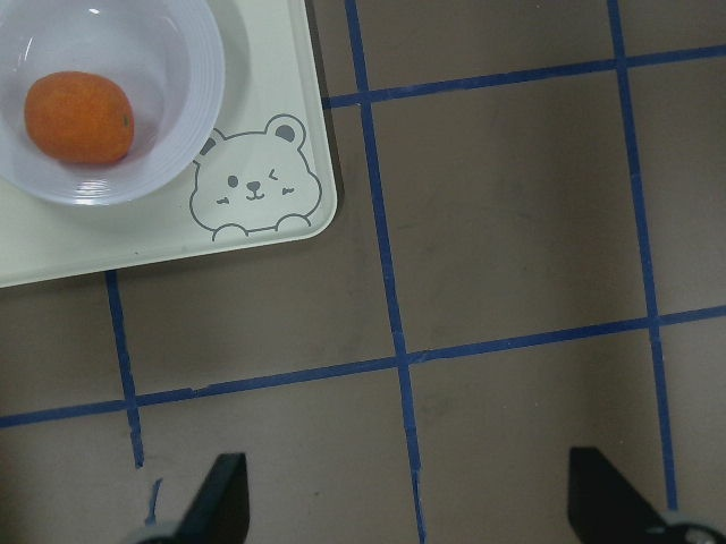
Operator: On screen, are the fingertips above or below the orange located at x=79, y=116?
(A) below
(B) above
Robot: A
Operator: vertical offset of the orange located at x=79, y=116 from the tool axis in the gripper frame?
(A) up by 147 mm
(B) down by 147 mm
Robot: A
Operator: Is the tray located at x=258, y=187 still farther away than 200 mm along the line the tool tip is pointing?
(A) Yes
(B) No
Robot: A
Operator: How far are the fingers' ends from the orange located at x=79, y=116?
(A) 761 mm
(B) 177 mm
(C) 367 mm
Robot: C
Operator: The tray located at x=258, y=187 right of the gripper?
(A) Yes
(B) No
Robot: B
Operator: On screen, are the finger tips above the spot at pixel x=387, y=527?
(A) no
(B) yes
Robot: B
